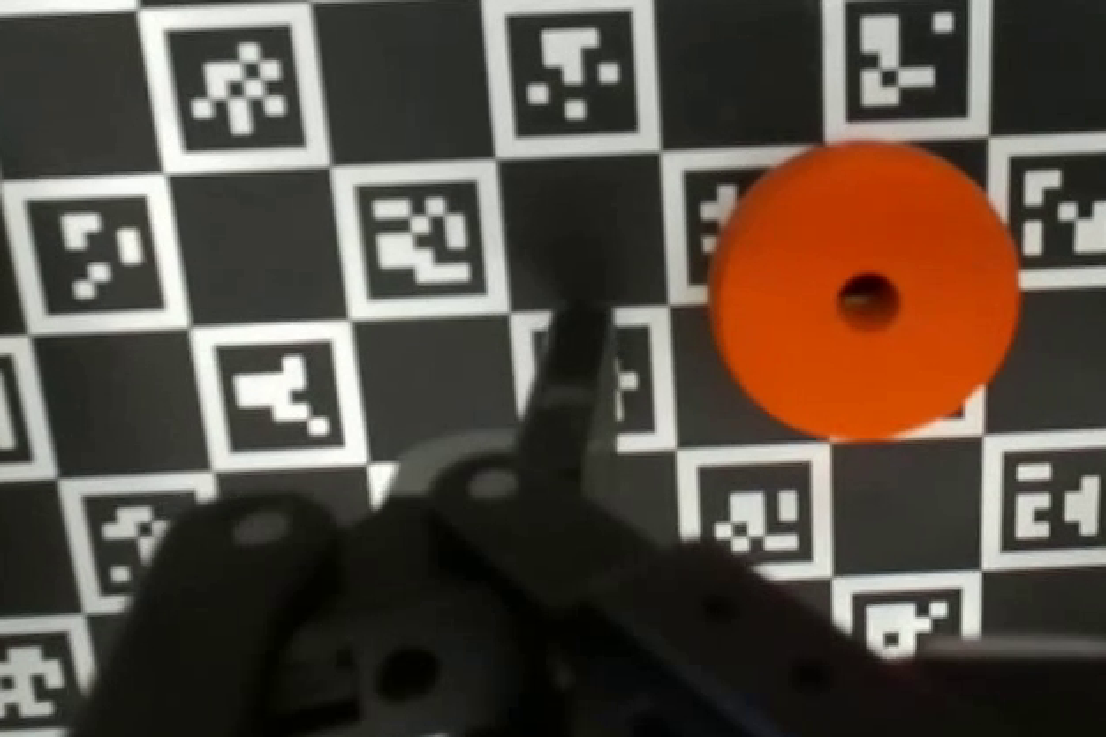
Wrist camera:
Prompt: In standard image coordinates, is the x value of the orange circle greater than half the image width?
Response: Yes.

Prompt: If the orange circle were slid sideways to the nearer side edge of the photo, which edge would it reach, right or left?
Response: Right.

